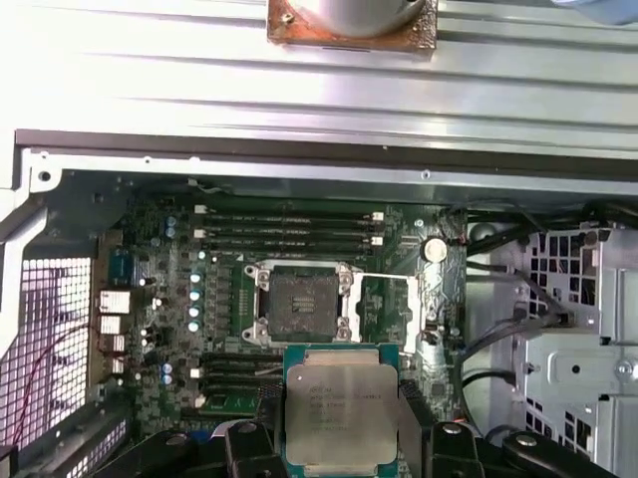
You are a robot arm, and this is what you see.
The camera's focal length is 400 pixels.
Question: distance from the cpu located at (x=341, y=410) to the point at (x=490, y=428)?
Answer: 28.1 centimetres

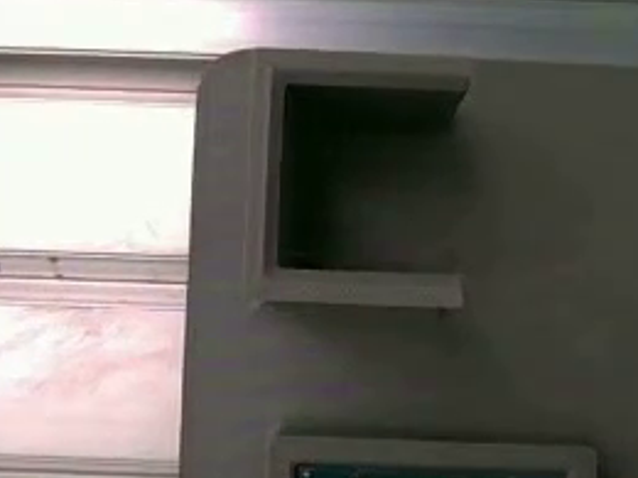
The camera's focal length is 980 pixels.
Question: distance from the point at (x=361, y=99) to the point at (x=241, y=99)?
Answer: 3.6 centimetres

